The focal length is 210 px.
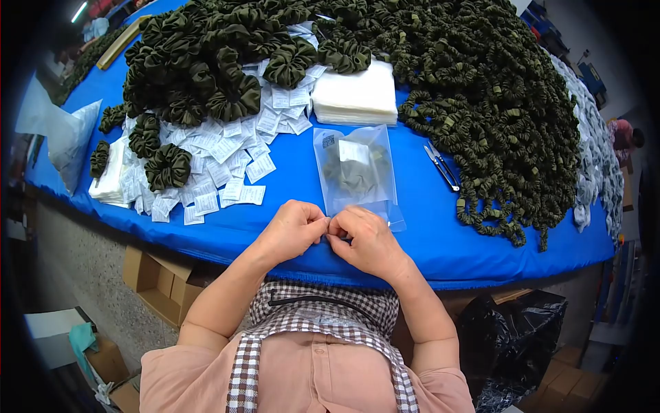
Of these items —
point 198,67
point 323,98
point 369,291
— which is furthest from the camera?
point 369,291

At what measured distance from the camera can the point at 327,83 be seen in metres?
0.334

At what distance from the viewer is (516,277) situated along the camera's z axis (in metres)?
0.330

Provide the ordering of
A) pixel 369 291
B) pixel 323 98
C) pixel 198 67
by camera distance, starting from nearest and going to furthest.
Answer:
1. pixel 198 67
2. pixel 323 98
3. pixel 369 291

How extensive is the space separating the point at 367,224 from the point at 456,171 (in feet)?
0.734

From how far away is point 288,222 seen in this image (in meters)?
0.251

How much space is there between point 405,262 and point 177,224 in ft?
1.287

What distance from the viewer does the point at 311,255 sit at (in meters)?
0.311

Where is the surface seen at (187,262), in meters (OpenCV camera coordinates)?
(-0.723, 0.278, 0.852)

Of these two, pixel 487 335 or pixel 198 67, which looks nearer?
pixel 198 67

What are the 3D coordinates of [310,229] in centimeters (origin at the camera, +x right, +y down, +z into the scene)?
(-2.7, 2.8, 26.4)

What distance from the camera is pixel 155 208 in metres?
0.307

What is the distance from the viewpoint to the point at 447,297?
0.639 meters

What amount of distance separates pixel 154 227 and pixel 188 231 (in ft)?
0.333

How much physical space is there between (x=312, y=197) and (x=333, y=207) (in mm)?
38

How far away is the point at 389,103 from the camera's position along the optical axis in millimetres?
329

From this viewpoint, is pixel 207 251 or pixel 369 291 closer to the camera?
pixel 207 251

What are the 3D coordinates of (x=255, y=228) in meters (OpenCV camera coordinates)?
(-0.124, 0.035, 0.326)

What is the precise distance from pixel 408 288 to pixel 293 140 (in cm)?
29.3

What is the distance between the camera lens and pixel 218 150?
30.0 cm

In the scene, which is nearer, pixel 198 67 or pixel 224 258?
pixel 198 67

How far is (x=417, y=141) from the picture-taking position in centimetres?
35.8

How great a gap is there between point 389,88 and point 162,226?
50.7 cm
